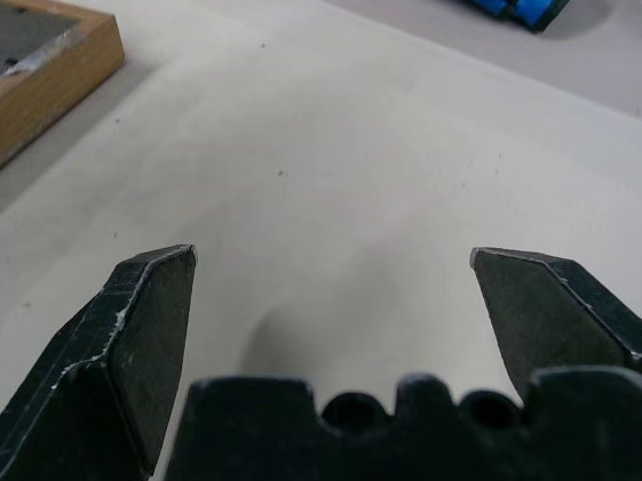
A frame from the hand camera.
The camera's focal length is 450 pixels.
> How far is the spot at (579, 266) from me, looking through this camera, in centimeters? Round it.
8 cm.
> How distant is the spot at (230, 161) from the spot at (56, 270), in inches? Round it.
3 in.
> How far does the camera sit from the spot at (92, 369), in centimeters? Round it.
6 cm.
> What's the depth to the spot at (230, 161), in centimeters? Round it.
18 cm.
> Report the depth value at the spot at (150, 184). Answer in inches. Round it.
6 in.
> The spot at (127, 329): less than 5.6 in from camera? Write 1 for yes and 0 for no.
1
